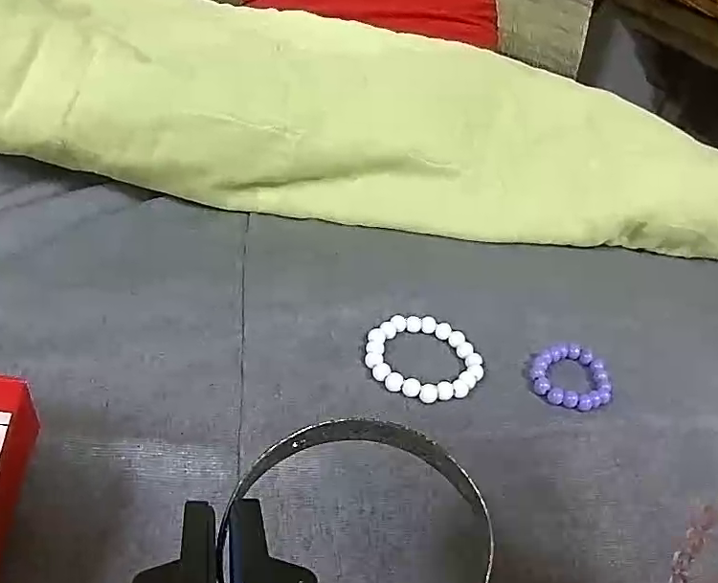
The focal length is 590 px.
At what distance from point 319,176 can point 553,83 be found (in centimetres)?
27.9

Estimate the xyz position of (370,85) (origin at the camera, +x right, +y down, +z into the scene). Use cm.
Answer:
(1.4, -15.8, 43.7)

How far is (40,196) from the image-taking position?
0.382 meters

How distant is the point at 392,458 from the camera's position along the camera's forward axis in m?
0.264

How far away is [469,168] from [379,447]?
267 mm

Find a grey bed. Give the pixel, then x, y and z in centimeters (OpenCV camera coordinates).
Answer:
[40, 323], at (-17.2, 1.5, 28.7)

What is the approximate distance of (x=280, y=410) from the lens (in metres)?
0.275

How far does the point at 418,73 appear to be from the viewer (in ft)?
1.545

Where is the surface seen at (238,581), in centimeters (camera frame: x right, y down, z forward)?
(-1.8, 4.6, 8.5)

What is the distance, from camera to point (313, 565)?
0.213 m

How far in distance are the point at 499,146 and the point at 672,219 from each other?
17.5cm

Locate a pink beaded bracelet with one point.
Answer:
(691, 571)

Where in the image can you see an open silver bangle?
(404, 442)

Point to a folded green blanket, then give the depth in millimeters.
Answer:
(213, 112), 375 millimeters

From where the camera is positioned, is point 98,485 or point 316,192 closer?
point 98,485

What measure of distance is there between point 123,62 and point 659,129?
0.484m

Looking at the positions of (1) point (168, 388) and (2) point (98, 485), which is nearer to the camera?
(2) point (98, 485)

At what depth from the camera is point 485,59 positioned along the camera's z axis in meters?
0.531

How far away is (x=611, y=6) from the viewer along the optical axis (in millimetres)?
951

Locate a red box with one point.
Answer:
(11, 476)

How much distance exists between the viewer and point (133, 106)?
1.177ft

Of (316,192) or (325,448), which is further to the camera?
(316,192)

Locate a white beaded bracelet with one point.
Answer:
[423, 358]
